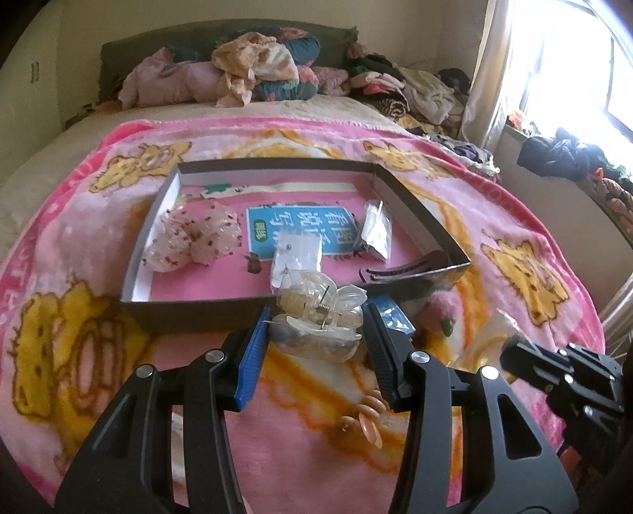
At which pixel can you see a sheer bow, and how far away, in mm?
(194, 241), 194 mm

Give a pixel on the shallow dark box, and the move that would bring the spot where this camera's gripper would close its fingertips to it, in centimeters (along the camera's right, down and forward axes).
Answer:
(198, 308), offset (-7.5, 0.2, 1.0)

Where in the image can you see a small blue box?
(390, 316)

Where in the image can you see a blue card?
(301,229)

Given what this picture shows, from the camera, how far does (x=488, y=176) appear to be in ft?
3.592

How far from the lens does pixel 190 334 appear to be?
0.512 feet

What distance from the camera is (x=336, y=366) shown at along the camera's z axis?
6.21 inches

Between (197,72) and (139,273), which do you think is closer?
(139,273)

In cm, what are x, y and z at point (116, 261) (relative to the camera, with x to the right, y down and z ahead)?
(-20.4, 1.0, 18.7)

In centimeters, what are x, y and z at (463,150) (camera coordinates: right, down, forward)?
(91.1, -62.6, 120.6)

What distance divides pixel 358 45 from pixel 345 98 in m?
0.690

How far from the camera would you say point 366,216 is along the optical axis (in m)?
0.263

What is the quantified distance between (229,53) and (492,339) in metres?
1.300

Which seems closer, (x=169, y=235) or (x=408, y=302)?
(x=169, y=235)

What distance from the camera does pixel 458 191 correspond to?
1.442 feet

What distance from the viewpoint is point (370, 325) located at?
0.331 ft

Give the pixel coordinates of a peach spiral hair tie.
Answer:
(368, 415)

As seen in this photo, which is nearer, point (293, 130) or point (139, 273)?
point (139, 273)

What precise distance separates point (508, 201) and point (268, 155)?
0.540m

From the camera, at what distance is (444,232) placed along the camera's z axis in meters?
0.246

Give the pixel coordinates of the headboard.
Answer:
(191, 38)

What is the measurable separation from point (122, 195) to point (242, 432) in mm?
345

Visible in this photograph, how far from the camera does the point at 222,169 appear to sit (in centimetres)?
30.5
